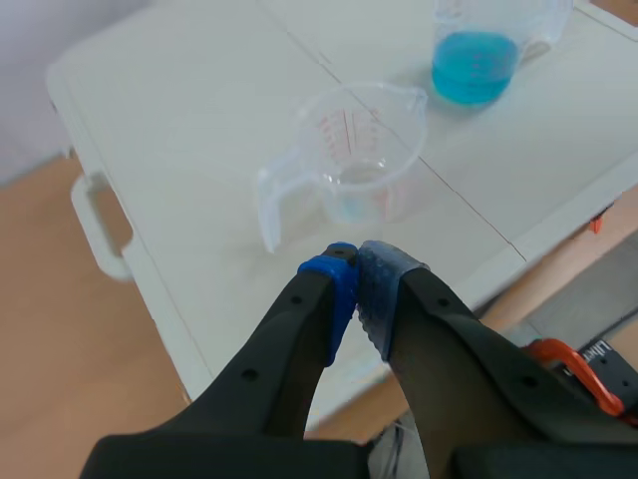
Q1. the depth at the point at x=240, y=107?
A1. 41.8 centimetres

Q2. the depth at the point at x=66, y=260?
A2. 63.8 centimetres

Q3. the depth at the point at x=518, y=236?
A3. 31.6 centimetres

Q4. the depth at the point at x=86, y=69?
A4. 47.6 centimetres

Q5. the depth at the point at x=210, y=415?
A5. 6.1 centimetres

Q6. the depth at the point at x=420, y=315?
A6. 9.2 centimetres

